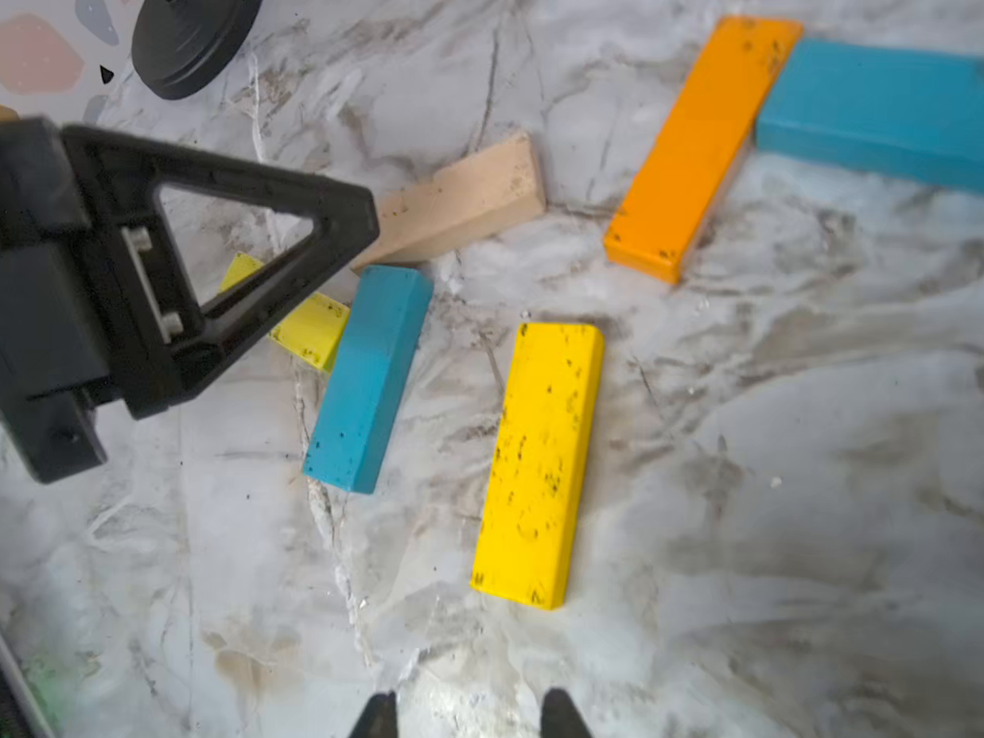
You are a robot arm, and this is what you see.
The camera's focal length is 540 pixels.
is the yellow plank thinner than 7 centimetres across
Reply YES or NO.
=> YES
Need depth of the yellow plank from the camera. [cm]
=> 18.2 centimetres
